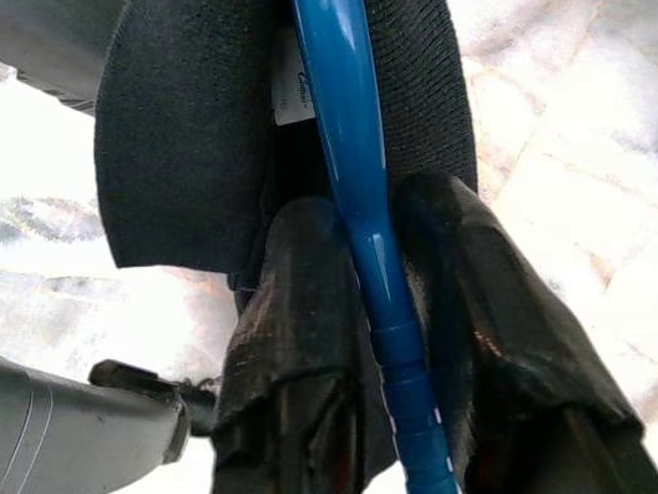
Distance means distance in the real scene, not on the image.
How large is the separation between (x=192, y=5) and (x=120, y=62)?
2.3 cm

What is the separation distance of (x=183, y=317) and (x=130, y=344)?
0.09 m

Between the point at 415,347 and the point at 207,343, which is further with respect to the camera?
the point at 207,343

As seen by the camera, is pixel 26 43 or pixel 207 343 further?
pixel 207 343

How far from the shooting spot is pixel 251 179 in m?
0.12

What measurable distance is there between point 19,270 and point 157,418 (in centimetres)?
56.9

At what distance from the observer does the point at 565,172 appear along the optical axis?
2.722ft

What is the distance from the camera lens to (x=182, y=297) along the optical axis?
31.42 inches

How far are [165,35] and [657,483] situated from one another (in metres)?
0.11

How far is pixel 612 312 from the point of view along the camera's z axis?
30.05 inches

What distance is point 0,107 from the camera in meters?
0.92

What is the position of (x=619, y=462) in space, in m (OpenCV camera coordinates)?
(0.039, 0.029, 0.065)

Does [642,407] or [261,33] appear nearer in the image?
[261,33]

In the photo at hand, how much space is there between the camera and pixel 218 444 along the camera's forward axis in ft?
0.24

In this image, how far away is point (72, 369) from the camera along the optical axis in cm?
76.4

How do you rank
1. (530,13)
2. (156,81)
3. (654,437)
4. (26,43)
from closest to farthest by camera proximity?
(156,81) < (26,43) < (654,437) < (530,13)

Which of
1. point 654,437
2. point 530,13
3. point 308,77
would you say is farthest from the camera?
point 530,13

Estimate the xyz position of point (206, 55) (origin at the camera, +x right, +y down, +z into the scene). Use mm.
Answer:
(-24, -37, 98)

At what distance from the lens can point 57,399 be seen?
28.5cm

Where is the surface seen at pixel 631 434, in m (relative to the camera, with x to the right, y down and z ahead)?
(0.041, 0.026, 0.067)

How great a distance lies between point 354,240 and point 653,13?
1.12 meters

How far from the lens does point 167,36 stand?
0.320 feet

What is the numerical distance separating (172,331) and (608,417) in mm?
770
